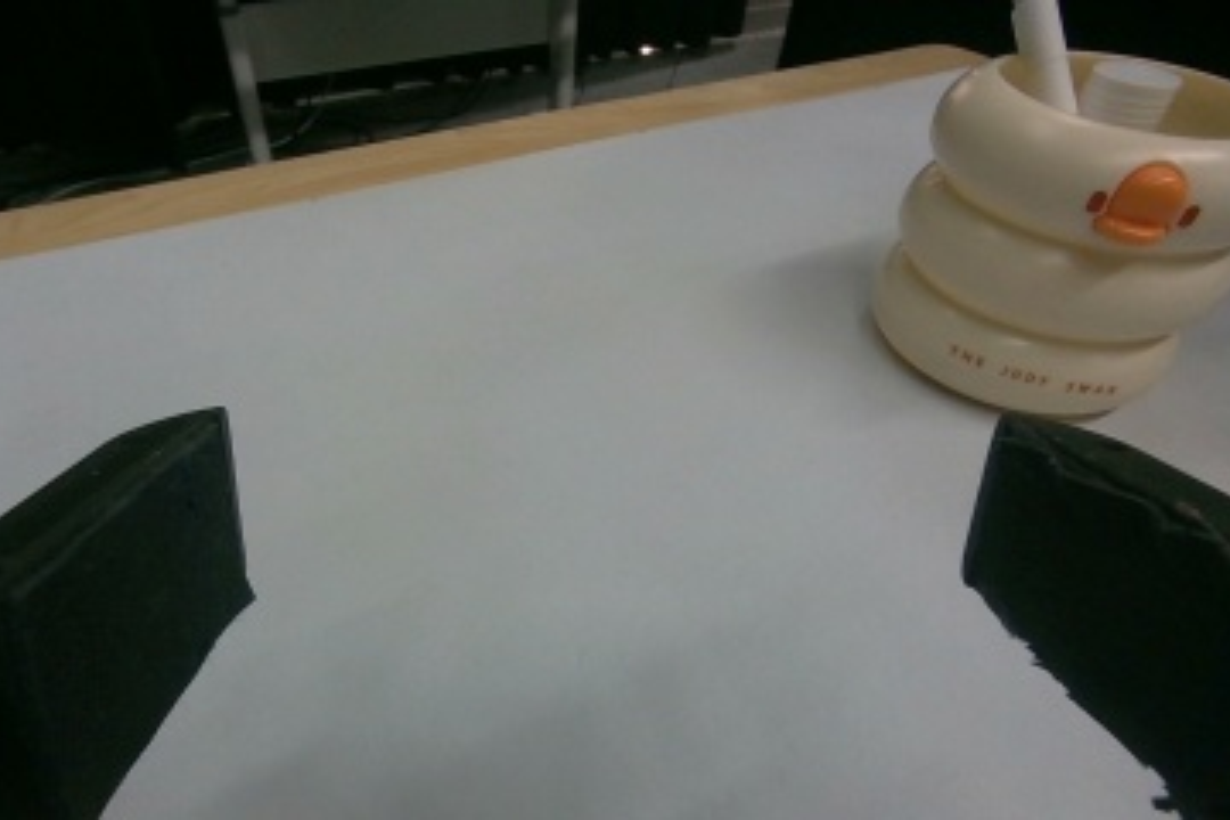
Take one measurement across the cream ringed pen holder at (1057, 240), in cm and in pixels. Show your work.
Actual size: about 12.6 cm
Opposite edges: (991, 406), (1145, 59)
Size in pixels = sqrt((1145 - 991)^2 + (406 - 59)^2) = 380 px
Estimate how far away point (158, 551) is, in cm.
7.2
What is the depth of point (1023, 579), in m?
0.079
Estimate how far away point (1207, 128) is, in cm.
24.1
